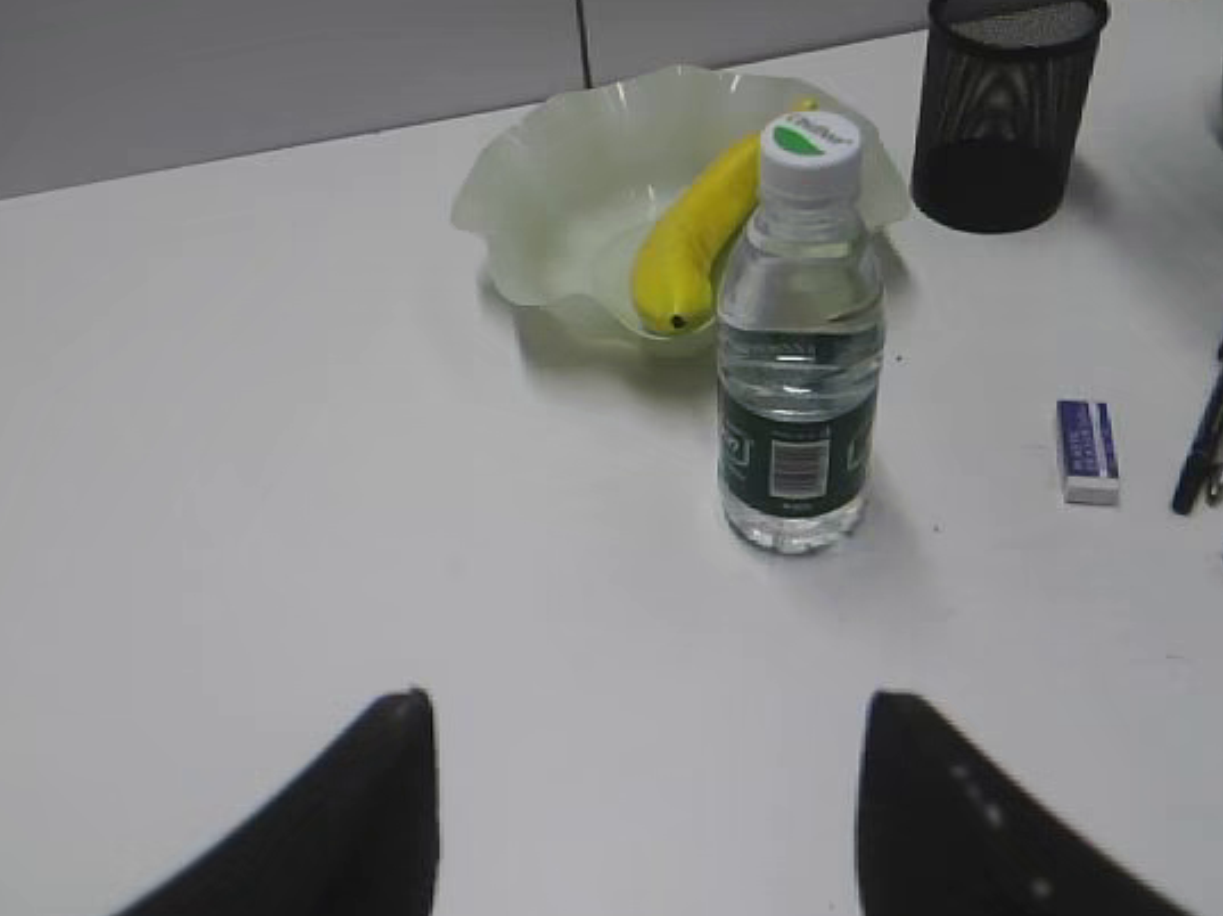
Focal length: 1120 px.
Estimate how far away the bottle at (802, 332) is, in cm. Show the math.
True span ~ 5.5 cm
Edge pixels: (720, 332), (884, 332)
Span in pixels = 884 - 720 = 164 px
Distance = focal length * true span / span in pixels = 1120 * 5.5 / 164 = 37.6 cm
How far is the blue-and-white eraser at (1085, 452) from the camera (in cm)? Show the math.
True span ~ 2.2 cm
Edge pixels: (1059, 455), (1113, 450)
Span in pixels = sqrt((1113 - 1059)**2 + (455 - 450)**2) = 54 px
Distance = focal length * true span / span in pixels = 1120 * 2.2 / 54 = 45.6 cm
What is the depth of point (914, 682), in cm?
39.9
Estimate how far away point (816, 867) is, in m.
0.356
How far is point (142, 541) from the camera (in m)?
0.479
